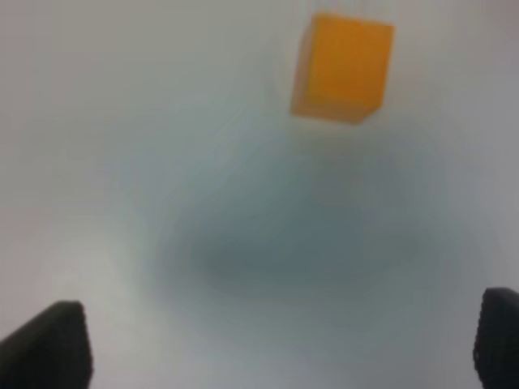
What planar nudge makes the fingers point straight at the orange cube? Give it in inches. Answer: right 1.6 and up 1.5
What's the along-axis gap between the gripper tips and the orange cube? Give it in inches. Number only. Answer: 5.4
